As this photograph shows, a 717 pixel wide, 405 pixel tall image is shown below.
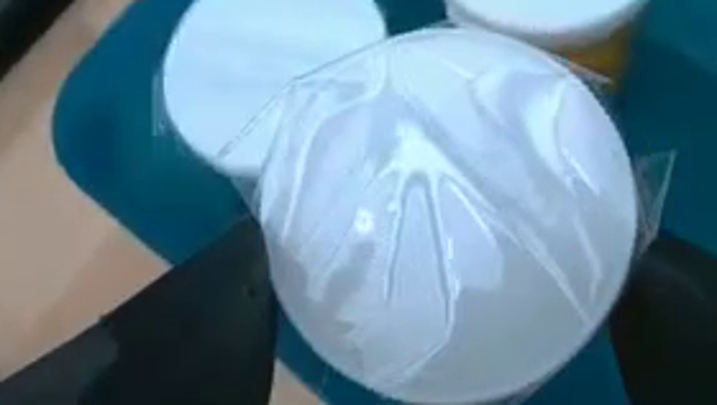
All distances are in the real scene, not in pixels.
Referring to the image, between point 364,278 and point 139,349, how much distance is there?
3.0cm

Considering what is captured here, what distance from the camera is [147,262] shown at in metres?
0.227

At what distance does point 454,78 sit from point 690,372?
0.042m

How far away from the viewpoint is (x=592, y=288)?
0.302ft

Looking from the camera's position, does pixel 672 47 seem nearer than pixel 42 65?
Yes

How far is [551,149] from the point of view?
0.094 m

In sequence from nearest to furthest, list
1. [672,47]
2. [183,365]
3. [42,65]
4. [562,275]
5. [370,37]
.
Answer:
[183,365]
[562,275]
[370,37]
[672,47]
[42,65]

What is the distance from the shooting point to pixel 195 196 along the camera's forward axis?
16.0cm

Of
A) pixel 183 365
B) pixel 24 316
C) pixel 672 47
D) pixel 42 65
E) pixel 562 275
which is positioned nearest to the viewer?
pixel 183 365

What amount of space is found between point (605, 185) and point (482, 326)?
0.82 inches

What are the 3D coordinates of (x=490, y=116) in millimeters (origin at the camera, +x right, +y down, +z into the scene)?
(15, -10, 97)

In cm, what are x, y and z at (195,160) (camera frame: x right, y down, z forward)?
(-3.1, -0.8, 15.9)

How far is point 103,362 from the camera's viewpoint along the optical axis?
0.229 ft

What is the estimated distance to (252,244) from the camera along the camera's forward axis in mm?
98

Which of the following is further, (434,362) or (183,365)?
(434,362)

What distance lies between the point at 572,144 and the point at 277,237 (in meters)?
0.036

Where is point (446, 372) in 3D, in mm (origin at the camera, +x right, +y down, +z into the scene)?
(10, 18, 93)

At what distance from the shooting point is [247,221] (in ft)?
0.346

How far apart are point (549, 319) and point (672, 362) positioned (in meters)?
0.013

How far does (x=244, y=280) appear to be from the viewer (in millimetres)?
88

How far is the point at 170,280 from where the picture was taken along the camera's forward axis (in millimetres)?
87

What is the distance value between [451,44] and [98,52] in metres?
0.091

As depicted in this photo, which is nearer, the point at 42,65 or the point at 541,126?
the point at 541,126
